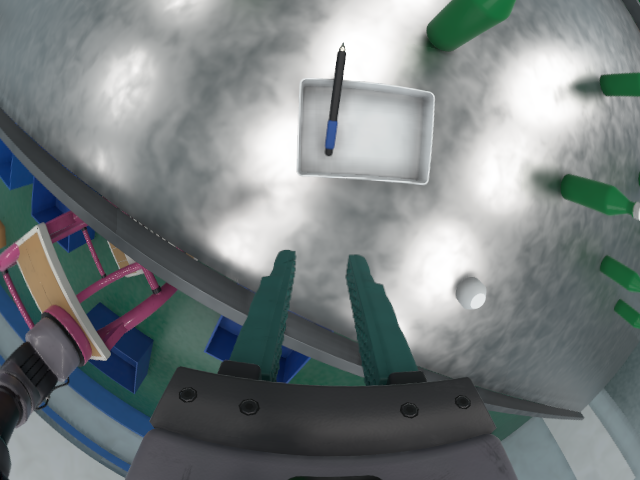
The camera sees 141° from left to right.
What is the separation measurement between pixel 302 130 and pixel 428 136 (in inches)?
8.47

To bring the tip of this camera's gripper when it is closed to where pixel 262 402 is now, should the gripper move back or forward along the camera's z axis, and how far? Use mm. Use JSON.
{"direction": "back", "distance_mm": 118}

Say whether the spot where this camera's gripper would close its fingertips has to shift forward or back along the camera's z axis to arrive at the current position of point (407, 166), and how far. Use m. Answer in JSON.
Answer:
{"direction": "forward", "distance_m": 0.271}

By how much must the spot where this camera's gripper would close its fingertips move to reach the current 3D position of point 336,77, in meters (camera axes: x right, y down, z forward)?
(0.024, -0.257, 0.165)

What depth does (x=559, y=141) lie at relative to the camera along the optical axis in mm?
403

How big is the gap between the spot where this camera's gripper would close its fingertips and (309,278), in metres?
0.36

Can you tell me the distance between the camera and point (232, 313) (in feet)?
1.50

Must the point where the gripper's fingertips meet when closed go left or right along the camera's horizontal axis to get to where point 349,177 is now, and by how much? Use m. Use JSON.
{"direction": "right", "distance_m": 0.046}

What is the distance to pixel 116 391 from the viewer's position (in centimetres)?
209.3

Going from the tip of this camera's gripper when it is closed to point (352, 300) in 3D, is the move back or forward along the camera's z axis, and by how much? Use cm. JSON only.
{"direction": "back", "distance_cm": 3.5}

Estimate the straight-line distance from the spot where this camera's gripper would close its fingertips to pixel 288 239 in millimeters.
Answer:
329

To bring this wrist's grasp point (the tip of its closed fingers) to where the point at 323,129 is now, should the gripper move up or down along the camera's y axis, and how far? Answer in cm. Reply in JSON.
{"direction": "up", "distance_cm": 20.5}

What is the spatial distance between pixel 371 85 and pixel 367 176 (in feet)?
0.51

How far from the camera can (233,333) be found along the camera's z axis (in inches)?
63.81

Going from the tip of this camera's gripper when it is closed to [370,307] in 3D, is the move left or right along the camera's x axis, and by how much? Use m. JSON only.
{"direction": "right", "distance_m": 0.021}

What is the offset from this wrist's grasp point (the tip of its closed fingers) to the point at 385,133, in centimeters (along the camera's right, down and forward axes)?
(11.4, -20.2, 25.1)

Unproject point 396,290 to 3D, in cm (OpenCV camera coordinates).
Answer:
(16.3, 10.8, 53.0)

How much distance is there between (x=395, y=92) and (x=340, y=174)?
7.00 inches

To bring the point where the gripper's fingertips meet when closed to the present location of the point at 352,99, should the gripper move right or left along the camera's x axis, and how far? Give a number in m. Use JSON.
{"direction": "right", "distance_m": 0.055}

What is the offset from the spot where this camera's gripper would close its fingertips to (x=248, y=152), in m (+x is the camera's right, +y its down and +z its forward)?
(-0.129, -0.172, 0.266)
